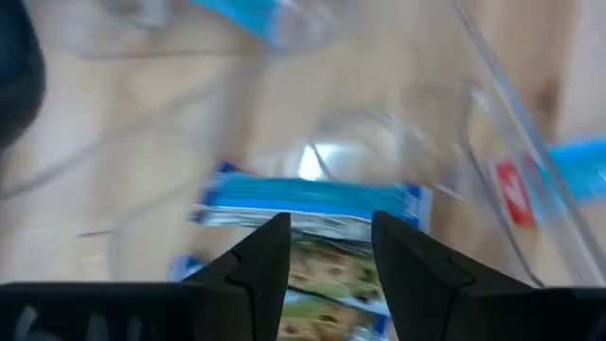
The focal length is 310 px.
The gap from the gripper tips to the blue-wrapped granola bar at 312,203 is around 0.07 metres.
